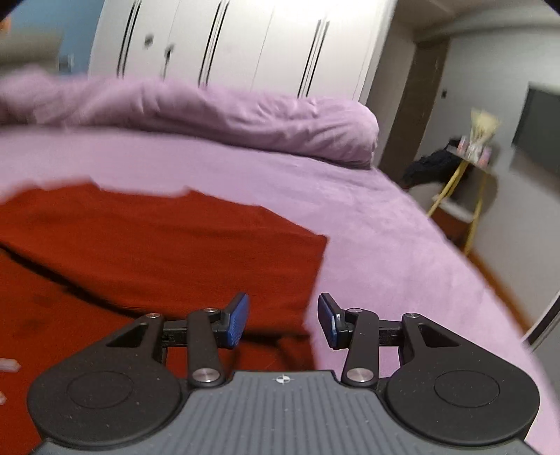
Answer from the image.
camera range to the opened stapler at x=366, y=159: Not in this picture.
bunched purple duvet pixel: x=228, y=118
